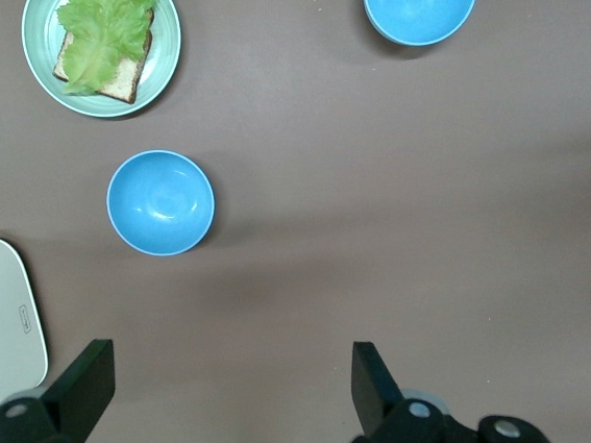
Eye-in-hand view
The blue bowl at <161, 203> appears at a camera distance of 549 mm.
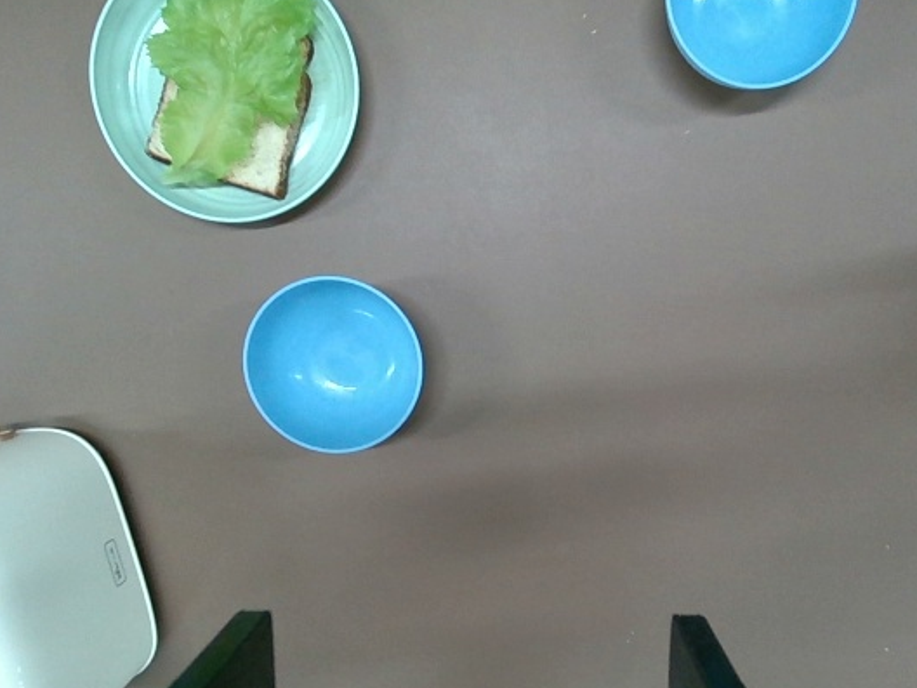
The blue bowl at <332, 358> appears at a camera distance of 545 mm.
